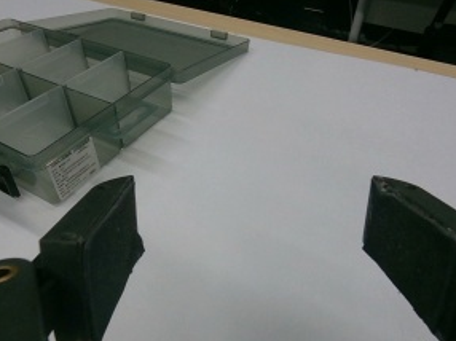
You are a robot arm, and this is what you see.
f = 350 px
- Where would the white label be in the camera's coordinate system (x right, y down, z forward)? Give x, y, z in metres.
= [-0.090, -0.005, 0.211]
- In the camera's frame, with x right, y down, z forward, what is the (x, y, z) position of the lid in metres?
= [-0.028, -0.138, 0.375]
